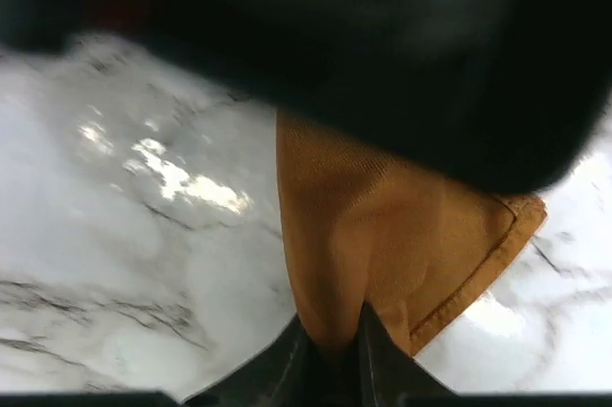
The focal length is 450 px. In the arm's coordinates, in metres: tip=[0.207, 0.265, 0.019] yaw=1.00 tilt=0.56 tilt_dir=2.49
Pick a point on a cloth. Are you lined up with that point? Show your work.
Cloth: pixel (384, 232)
Going straight down, the gripper lands at: (337, 315)
Offset right in the image ≈ 0.015 m
Offset up in the image ≈ 0.028 m
Image right, in the arm's axes = (cos(yaw), sin(yaw)) = (cos(1.00), sin(1.00)) = (0.540, 0.841)
Image up, in the arm's axes = (-sin(yaw), cos(yaw)) = (-0.841, 0.540)
Move = offset right × image right + offset up × image up = 0.015 × (0.540, 0.841) + 0.028 × (-0.841, 0.540) = (-0.015, 0.028) m
Target = tip + move = (0.207, 0.265) + (-0.015, 0.028) = (0.192, 0.293) m
Distance to move = √((-0.015)² + 0.028²) = 0.032 m
Lined up (within 0.02 m)? 0.032 ≥ 0.02, so no
